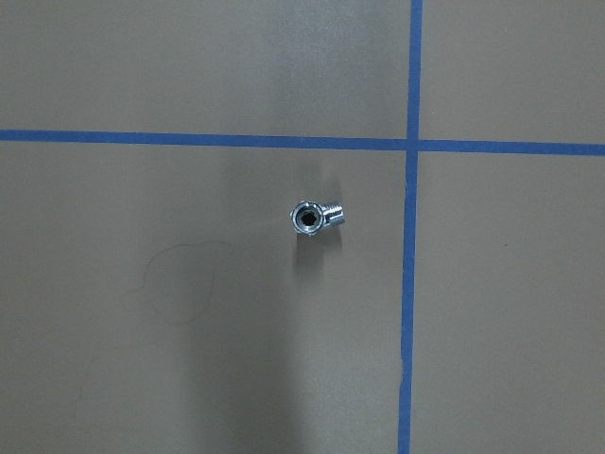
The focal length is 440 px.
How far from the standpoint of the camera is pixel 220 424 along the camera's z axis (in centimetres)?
37.7

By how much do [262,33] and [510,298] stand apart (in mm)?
316

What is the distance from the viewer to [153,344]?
1.251 feet

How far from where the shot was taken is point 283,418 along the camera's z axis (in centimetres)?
37.5

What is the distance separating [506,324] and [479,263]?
0.056 meters

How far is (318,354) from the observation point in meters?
0.376

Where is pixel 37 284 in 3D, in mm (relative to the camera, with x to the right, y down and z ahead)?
(-236, 52, 387)

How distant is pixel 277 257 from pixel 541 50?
0.955ft

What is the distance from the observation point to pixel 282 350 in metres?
0.377

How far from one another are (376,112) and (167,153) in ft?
0.615

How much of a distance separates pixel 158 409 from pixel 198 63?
12.03 inches

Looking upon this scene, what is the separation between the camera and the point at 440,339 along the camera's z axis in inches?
14.66

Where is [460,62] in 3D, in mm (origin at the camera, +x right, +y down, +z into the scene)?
(138, -142, 379)

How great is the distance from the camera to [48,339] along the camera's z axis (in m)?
0.385

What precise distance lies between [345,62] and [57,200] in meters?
0.284

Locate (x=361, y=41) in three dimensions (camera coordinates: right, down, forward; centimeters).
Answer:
(5.2, -16.2, 38.3)

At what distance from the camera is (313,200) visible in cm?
38.1

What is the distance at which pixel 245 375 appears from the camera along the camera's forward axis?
14.86 inches
